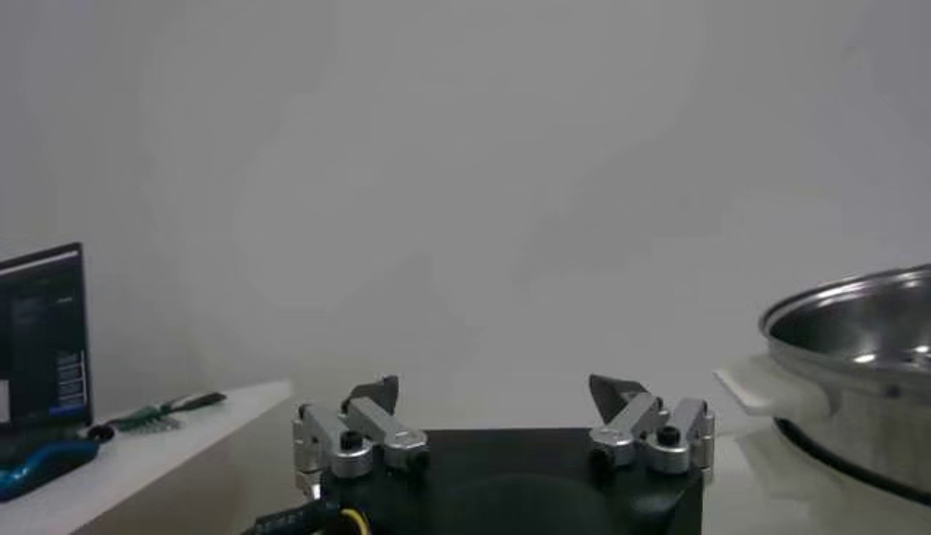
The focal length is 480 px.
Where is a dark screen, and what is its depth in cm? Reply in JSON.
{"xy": [41, 342], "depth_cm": 64.3}
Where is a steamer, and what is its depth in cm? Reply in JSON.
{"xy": [857, 371], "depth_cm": 26.0}
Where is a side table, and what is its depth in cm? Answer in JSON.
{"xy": [140, 452], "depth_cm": 46.6}
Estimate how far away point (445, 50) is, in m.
0.673
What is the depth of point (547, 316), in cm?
68.3
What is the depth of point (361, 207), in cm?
71.4
